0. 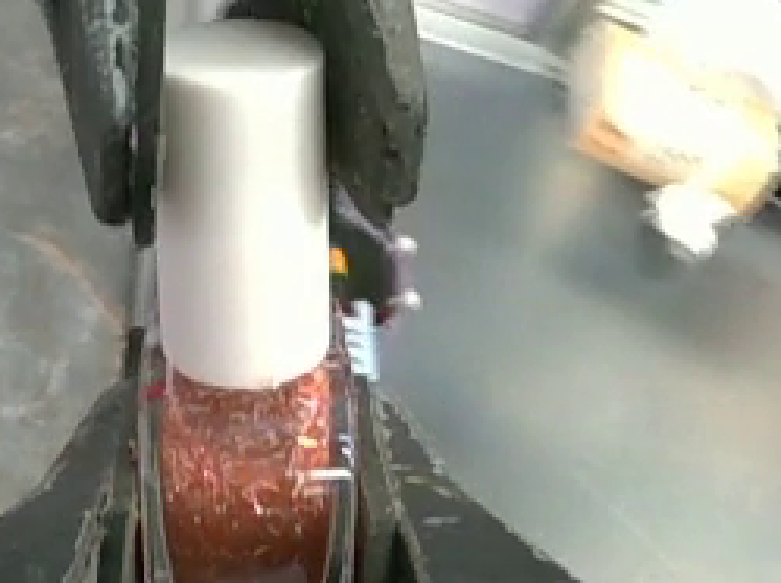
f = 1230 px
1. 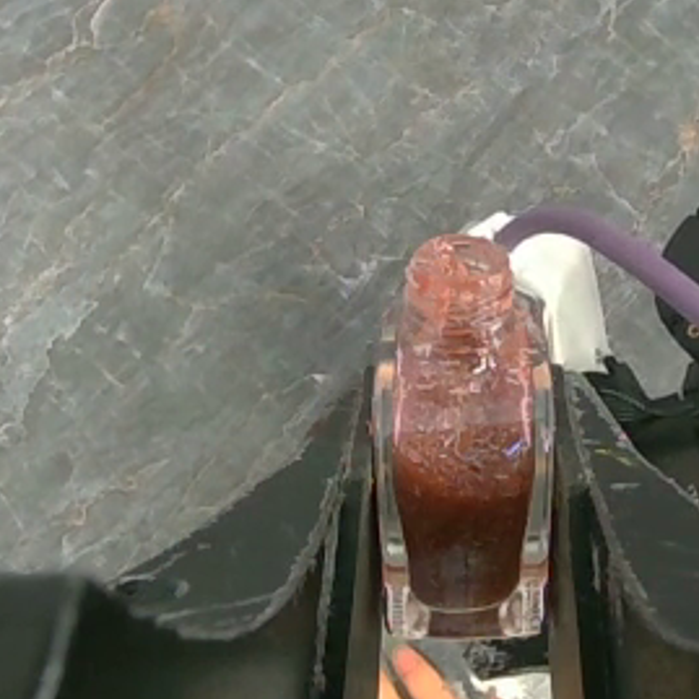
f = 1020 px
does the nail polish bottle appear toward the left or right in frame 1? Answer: Right
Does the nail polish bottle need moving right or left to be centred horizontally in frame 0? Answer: Right
